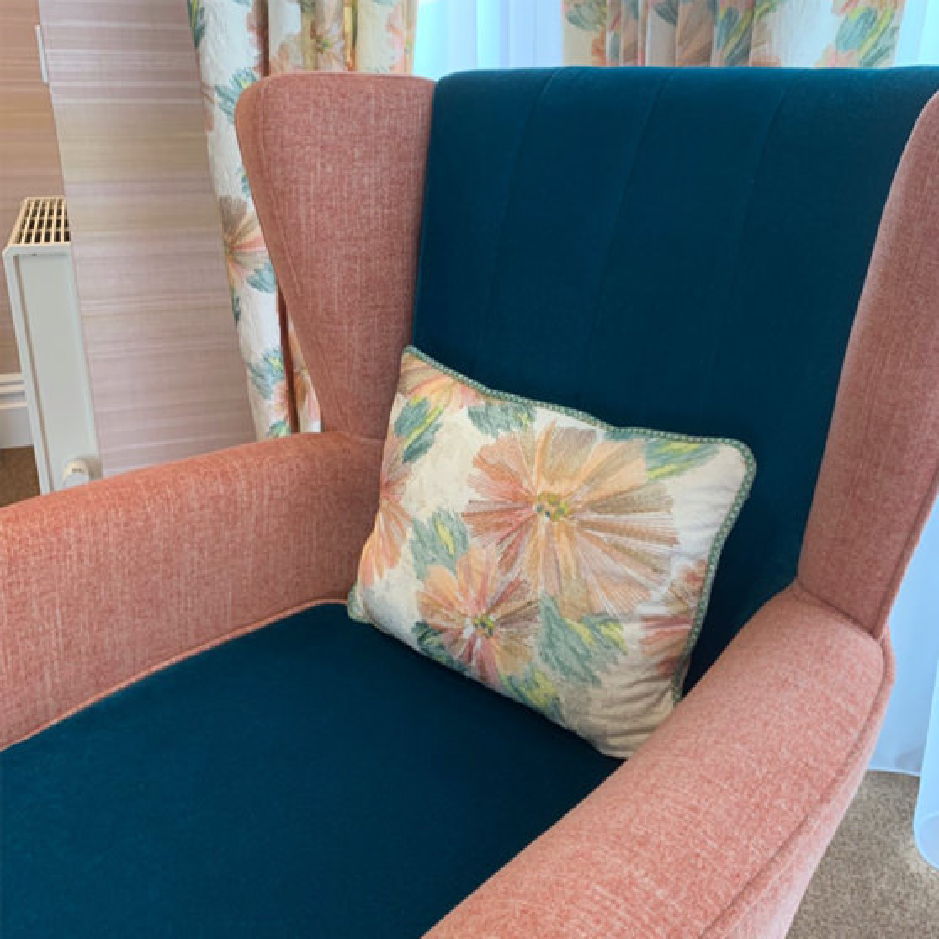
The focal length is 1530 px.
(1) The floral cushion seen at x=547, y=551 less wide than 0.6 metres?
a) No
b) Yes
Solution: b
